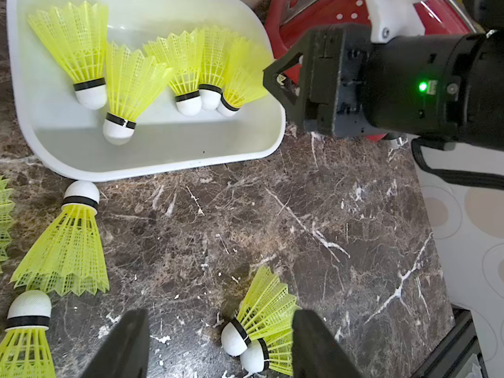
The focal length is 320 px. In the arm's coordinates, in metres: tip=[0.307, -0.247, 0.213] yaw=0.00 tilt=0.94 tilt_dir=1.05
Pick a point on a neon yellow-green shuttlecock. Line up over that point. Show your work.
Neon yellow-green shuttlecock: at (61, 266)
Where the gripper would land: (86, 282)
Error right in the picture ≈ -0.022 m
Error up in the picture ≈ 0.011 m
Picture right, in the arm's axes = (cos(yaw), sin(yaw)) = (cos(0.00), sin(0.00)) = (1.000, 0.000)
Picture up, in the arm's axes = (-sin(yaw), cos(yaw)) = (0.000, 1.000)
Move = error right × picture right + error up × picture up = -0.022 × (1.000, 0.000) + 0.011 × (0.000, 1.000) = (-0.022, 0.011) m
Goal = tip + move = (0.307, -0.247) + (-0.022, 0.011) = (0.285, -0.236) m
Length of the move = √((-0.022)² + 0.011²) = 0.025 m
Lined up already (within 0.02 m)? 0.025 ≥ 0.02, so no
